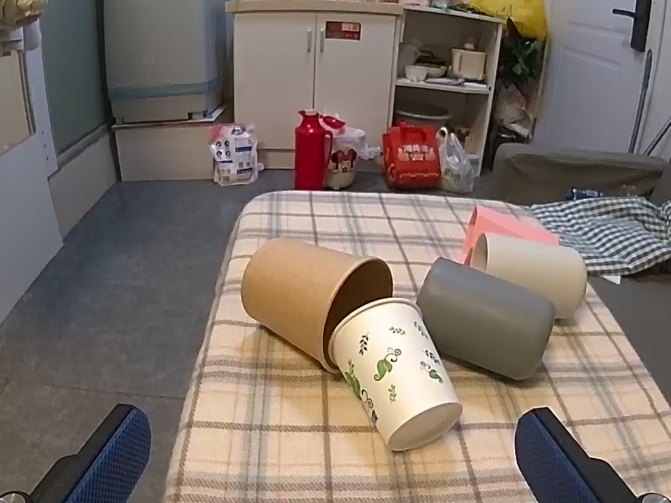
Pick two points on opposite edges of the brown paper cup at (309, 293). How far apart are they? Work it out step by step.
True span ≈ 7.4 cm
Endpoints: (280, 338), (338, 251)
Apparent span = √((338 − 280)² + (338 − 251)²) = 105 px
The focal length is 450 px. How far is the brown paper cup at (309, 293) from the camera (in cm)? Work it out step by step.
Distance from the camera = focal length × true span ÷ apparent span = 450 × 7.4 ÷ 105 = 31.7 cm
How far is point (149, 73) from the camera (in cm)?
166.0
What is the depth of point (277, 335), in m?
0.36
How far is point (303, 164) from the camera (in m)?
1.71
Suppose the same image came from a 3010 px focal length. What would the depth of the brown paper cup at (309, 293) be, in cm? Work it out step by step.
Distance from the camera = focal length × true span ÷ apparent span = 3010 × 7.4 ÷ 105 = 212.1 cm
